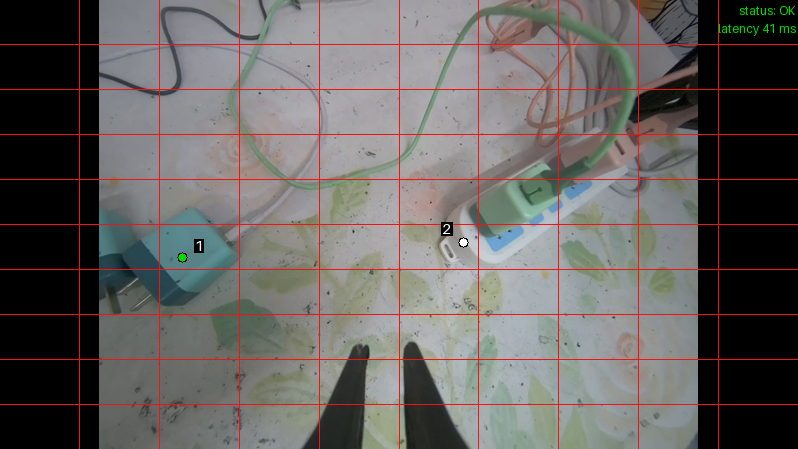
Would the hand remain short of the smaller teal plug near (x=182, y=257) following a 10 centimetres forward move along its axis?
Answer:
no
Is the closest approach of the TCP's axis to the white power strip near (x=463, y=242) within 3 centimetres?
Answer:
no
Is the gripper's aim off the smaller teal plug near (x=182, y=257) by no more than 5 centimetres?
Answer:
no
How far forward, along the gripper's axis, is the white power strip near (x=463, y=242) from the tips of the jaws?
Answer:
~10.2 centimetres
